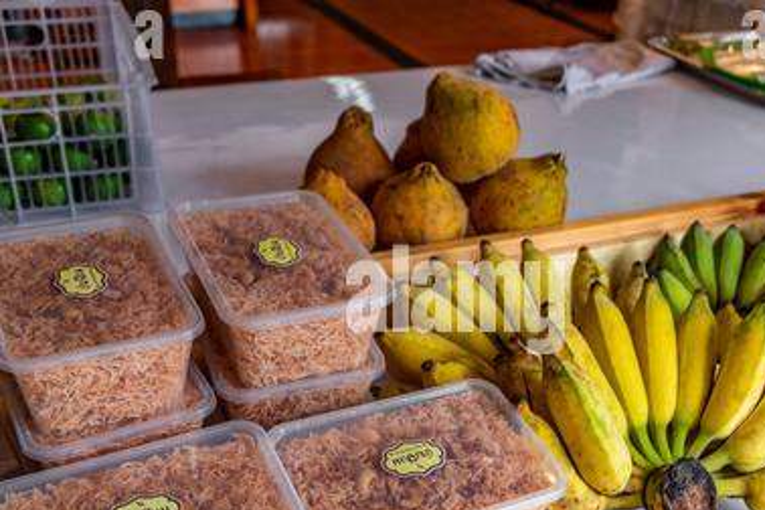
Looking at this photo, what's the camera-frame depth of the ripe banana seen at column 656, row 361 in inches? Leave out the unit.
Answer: 33.8
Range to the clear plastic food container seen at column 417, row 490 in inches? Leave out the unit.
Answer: 29.0
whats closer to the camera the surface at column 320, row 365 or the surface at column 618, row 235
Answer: surface at column 320, row 365
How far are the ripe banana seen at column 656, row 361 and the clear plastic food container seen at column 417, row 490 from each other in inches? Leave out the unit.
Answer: 8.0
